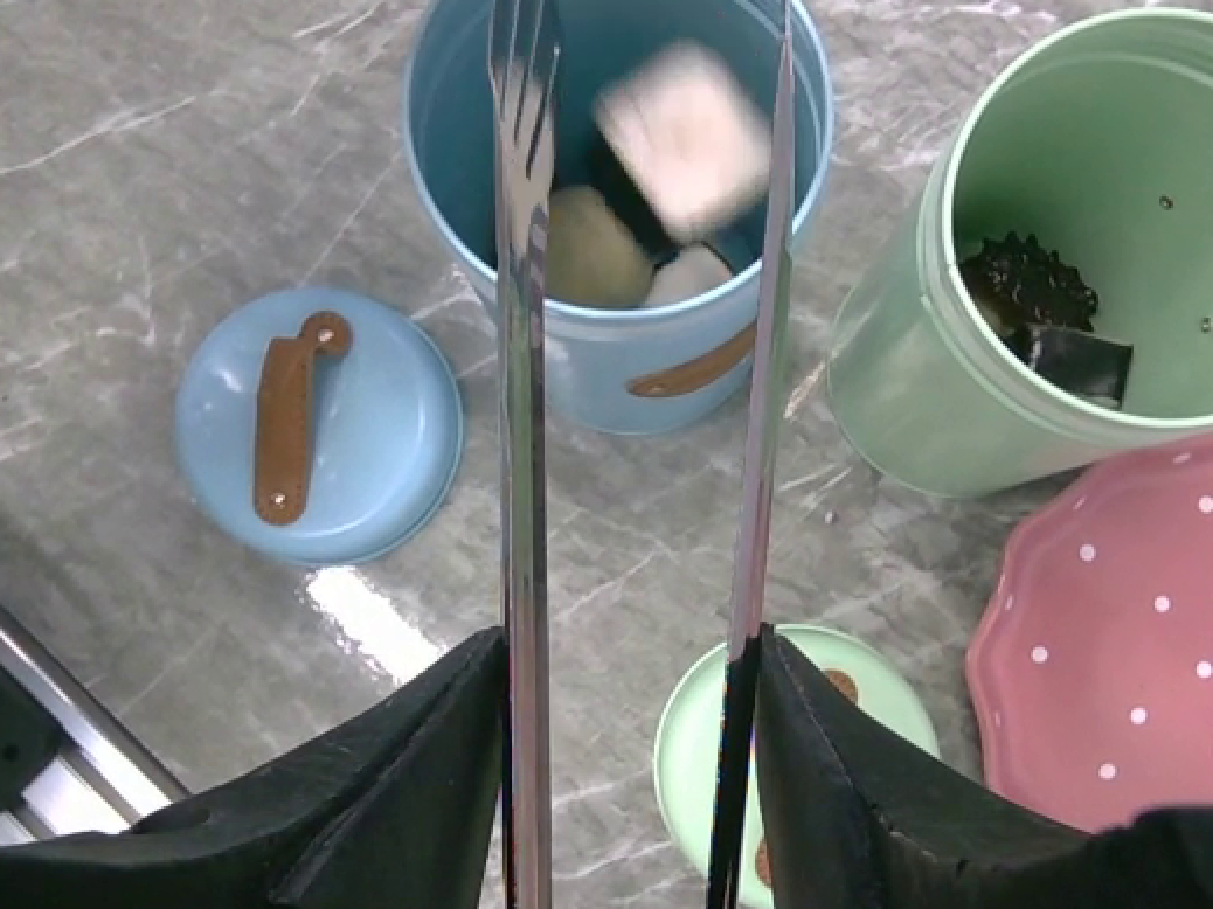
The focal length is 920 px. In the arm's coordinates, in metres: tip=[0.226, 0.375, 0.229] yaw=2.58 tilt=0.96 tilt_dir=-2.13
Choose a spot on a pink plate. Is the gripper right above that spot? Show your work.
Pink plate: at (1181, 646)
Where the gripper would land: (661, 627)
Error right in the image ≈ 0.202 m
Error up in the image ≈ -0.008 m
Image right, in the arm's axes = (cos(yaw), sin(yaw)) = (cos(2.58), sin(2.58)) = (-0.846, 0.533)
Image up, in the arm's axes = (-sin(yaw), cos(yaw)) = (-0.533, -0.846)
Move = error right × image right + error up × image up = 0.202 × (-0.846, 0.533) + (-0.008) × (-0.533, -0.846) = (-0.167, 0.114) m
New position = tip + move = (0.226, 0.375) + (-0.167, 0.114) = (0.059, 0.489) m
Length of the move = √((-0.167)² + 0.114²) = 0.202 m
Lined up (within 0.02 m)? 0.202 ≥ 0.02, so no
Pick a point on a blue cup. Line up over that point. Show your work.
Blue cup: at (639, 368)
Where the gripper would land: (661, 627)
Error right in the image ≈ -0.004 m
Error up in the image ≈ 0.076 m
Image right, in the arm's axes = (cos(yaw), sin(yaw)) = (cos(2.58), sin(2.58)) = (-0.846, 0.533)
Image up, in the arm's axes = (-sin(yaw), cos(yaw)) = (-0.533, -0.846)
Move = error right × image right + error up × image up = -0.004 × (-0.846, 0.533) + 0.076 × (-0.533, -0.846) = (-0.037, -0.066) m
New position = tip + move = (0.226, 0.375) + (-0.037, -0.066) = (0.189, 0.309) m
Length of the move = √((-0.037)² + (-0.066)²) = 0.076 m
Lined up to begin with (within 0.02 m)? 0.076 ≥ 0.02, so no
